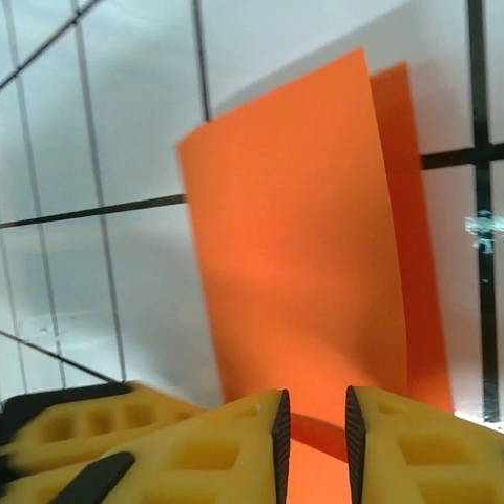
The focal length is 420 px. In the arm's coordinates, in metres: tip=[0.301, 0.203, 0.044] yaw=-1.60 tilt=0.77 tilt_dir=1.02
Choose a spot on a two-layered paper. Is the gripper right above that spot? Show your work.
Two-layered paper: pixel (289, 243)
Going straight down, the gripper lands at: (386, 370)
Gap right in the image ≈ -0.032 m
Gap up in the image ≈ 0.035 m
Image right, in the arm's axes = (cos(yaw), sin(yaw)) = (cos(-1.60), sin(-1.60)) = (-0.029, -1.000)
Image up, in the arm's axes = (-sin(yaw), cos(yaw)) = (1.000, -0.029)
Move = gap right · image right + gap up · image up = -0.032 · (-0.029, -1.000) + 0.035 · (1.000, -0.029) = (0.036, 0.031) m
Goal = tip + move = (0.301, 0.203) + (0.036, 0.031) = (0.337, 0.234) m
Distance to move = √(0.036² + 0.031²) = 0.048 m
Lined up (within 0.02 m)? 0.048 ≥ 0.02, so no
